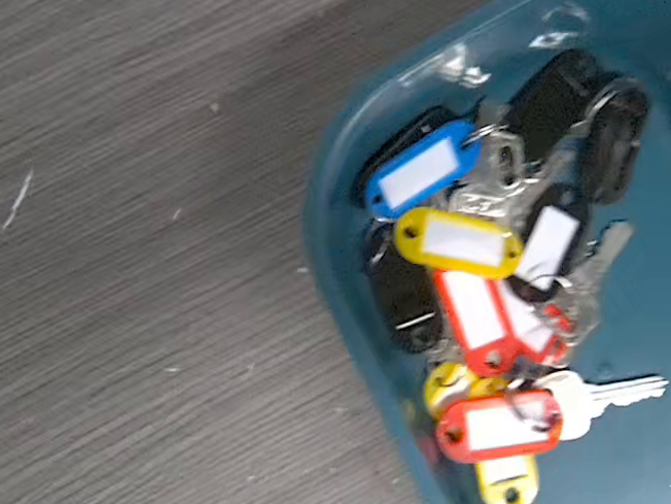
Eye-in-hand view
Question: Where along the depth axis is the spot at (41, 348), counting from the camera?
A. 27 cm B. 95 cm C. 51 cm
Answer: A

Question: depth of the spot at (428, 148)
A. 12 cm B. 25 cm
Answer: B

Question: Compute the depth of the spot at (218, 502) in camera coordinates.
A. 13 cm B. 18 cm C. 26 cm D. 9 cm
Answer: C

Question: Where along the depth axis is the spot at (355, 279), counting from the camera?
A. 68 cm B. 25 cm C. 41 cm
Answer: B

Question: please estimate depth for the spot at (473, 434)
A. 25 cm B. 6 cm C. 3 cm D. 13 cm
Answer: A

